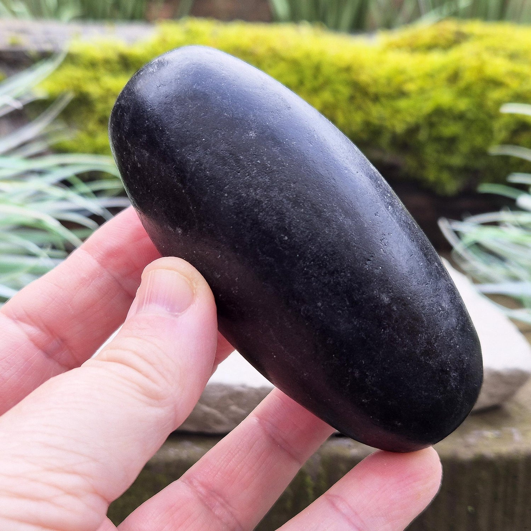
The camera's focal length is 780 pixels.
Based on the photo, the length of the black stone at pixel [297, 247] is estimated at 4.4 inches.
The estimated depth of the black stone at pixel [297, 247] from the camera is 7.1 inches.
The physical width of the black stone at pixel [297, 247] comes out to 2.0 inches.
